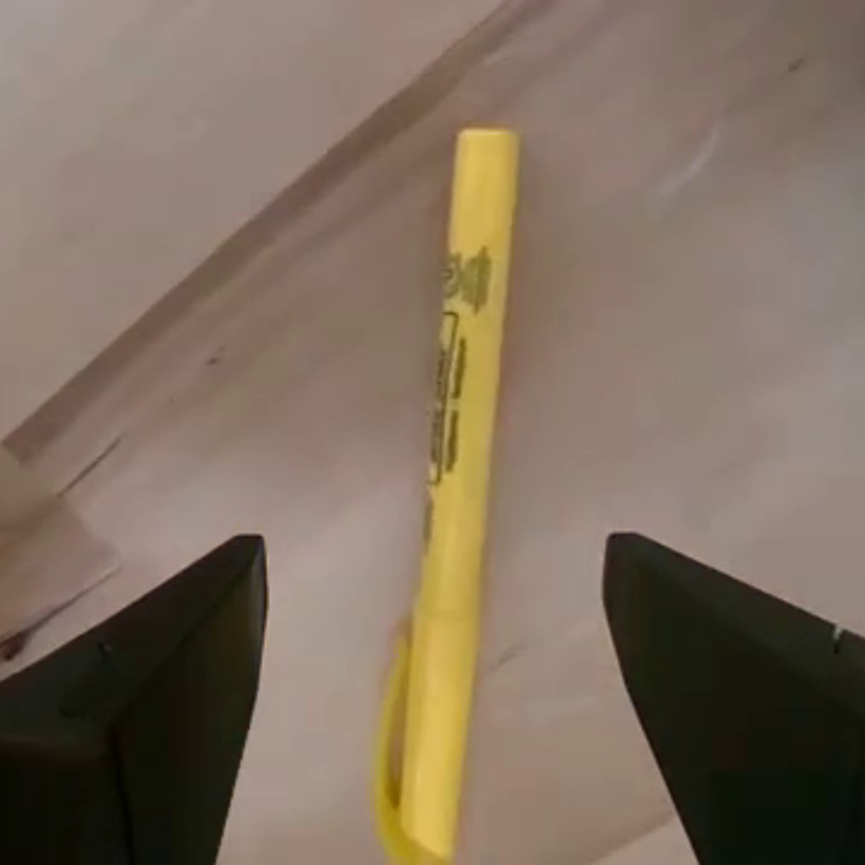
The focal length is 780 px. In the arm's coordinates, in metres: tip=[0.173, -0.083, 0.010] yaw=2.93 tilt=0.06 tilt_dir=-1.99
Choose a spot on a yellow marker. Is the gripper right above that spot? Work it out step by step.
Yellow marker: at (438, 659)
Going straight down, the gripper lands at: (431, 516)
Gap right in the picture ≈ 0.001 m
Gap up in the picture ≈ -0.027 m
Picture right, in the arm's axes = (cos(yaw), sin(yaw)) = (cos(2.93), sin(2.93)) = (-0.978, 0.210)
Picture up, in the arm's axes = (-sin(yaw), cos(yaw)) = (-0.210, -0.978)
Move = gap right · picture right + gap up · picture up = 0.001 · (-0.978, 0.210) + (-0.027) · (-0.210, -0.978) = (0.005, 0.027) m
New position = tip + move = (0.173, -0.083) + (0.005, 0.027) = (0.178, -0.056) m
Distance to move = √(0.005² + 0.027²) = 0.027 m
Lined up (within 0.02 m)? 0.027 ≥ 0.02, so no
